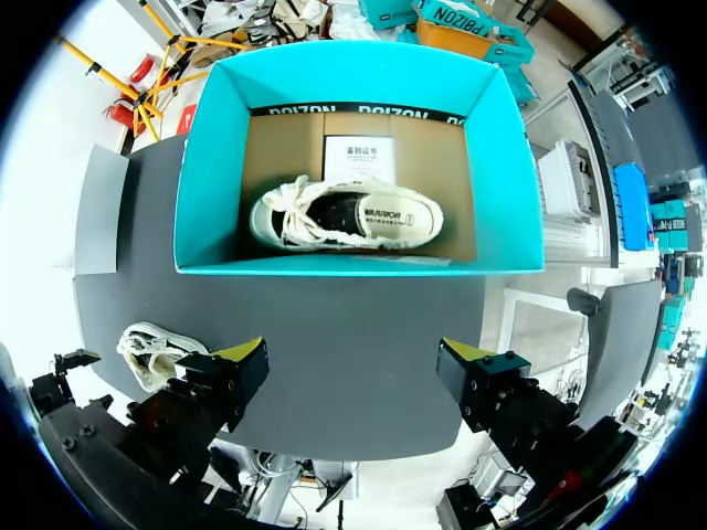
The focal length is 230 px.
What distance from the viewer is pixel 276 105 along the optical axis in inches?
12.25

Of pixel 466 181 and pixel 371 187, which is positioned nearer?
pixel 371 187

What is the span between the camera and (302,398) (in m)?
0.352

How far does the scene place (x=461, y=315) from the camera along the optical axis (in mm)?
353

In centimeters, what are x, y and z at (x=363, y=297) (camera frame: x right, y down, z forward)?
(1.4, 5.3, 35.0)

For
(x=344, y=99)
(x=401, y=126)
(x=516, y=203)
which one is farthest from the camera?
(x=401, y=126)

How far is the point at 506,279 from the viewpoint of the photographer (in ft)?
3.053

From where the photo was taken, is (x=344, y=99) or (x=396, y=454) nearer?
(x=344, y=99)

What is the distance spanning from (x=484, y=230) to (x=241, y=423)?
0.574m

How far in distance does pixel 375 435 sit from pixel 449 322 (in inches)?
10.22

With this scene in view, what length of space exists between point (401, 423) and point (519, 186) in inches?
17.12

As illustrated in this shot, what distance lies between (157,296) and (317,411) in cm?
38.8

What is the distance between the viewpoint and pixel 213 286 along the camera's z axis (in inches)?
13.58

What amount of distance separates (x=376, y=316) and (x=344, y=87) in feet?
1.163

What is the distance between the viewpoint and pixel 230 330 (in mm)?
348

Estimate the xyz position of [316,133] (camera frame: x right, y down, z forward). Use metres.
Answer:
(-0.064, -0.215, 0.342)

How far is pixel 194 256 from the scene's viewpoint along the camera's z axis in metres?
0.225

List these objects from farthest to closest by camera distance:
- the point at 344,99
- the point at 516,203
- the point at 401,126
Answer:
1. the point at 401,126
2. the point at 344,99
3. the point at 516,203

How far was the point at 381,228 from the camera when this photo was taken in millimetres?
315

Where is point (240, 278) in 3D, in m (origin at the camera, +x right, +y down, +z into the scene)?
(-0.186, 0.026, 0.346)

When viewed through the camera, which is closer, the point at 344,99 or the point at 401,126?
the point at 344,99

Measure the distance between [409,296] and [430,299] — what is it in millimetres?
35

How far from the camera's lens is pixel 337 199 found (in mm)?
279
